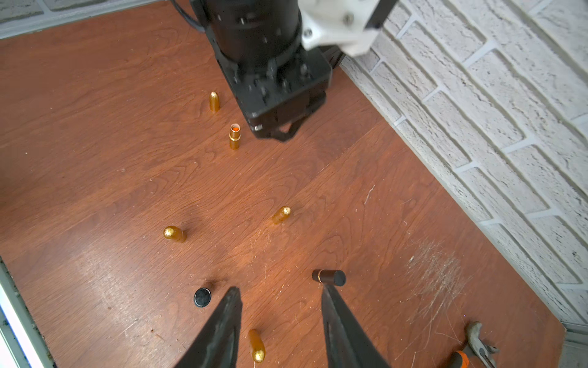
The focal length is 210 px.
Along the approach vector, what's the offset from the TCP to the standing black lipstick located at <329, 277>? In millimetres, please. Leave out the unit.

148

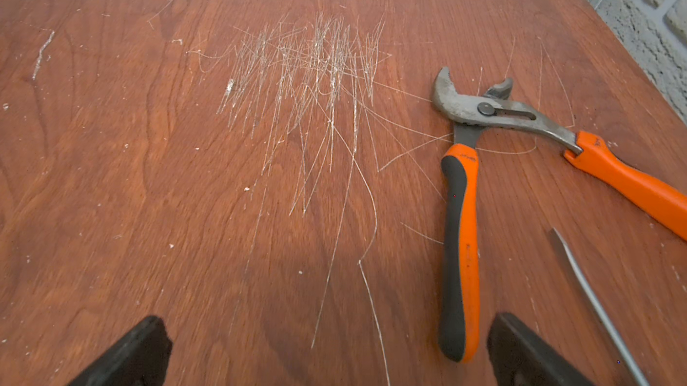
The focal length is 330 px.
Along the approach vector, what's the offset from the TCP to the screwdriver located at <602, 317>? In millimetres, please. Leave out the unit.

46

